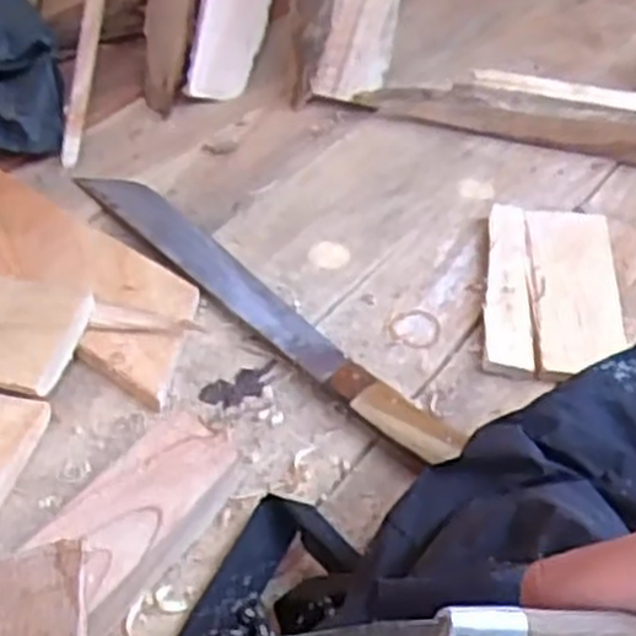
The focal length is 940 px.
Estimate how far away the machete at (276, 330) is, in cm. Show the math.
Edge pixels: (98, 179), (453, 458)
Physical size: about 32.7 cm
Size in the image = sqrt((453 - 98)^2 + (458 - 179)^2) = 452 px
Distance = focal length * physical size / size in the image = 940 * 32.7 / 452 = 68.0 cm
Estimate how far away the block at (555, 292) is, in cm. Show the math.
Edge pixels: (555, 210), (555, 380)
Physical size: about 12.8 cm
Size in the image = 380 - 210 = 170 px
Distance = focal length * physical size / size in the image = 940 * 12.8 / 170 = 70.8 cm
